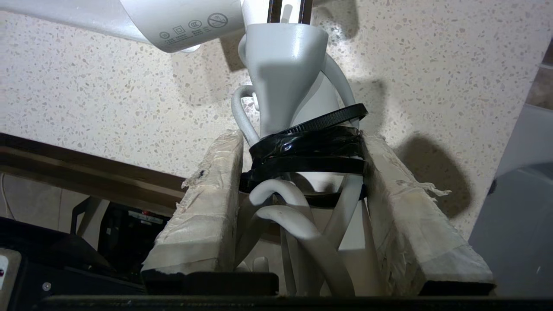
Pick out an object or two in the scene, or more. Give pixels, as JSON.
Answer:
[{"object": "coiled cord", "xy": [297, 224]}, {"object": "barrel", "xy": [182, 21]}]

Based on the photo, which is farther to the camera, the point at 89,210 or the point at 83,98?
the point at 89,210

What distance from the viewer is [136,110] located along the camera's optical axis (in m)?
0.30

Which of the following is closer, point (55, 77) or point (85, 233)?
point (55, 77)

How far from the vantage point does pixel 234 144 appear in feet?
0.40

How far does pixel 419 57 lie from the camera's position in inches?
10.67

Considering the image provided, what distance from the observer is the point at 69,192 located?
52.59 inches

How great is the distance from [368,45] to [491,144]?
6.36 inches

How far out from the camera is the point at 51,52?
0.29 metres

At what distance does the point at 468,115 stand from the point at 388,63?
97mm

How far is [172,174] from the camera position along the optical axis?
1.013 ft

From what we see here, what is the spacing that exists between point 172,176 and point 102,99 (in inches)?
4.35

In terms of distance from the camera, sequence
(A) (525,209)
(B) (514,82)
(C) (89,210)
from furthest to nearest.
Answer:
1. (C) (89,210)
2. (A) (525,209)
3. (B) (514,82)

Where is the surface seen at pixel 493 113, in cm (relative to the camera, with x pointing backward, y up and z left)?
(-27.7, 4.1, -21.7)

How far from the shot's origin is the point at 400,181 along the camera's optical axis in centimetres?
10.0

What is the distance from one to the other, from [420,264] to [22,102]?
0.40 meters

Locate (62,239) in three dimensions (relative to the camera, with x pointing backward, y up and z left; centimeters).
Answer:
(-50.5, -15.5, 39.1)

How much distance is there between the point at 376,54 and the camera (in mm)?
272
